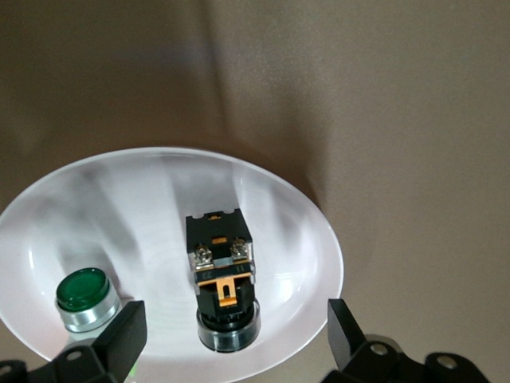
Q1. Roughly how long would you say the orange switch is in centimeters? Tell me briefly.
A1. The real-world length of the orange switch comes to approximately 7.1 cm.

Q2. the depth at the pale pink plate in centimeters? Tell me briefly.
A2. The depth of the pale pink plate is 15.9 cm.

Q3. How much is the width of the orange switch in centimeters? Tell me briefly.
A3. The physical width of the orange switch comes out to 2.7 cm.

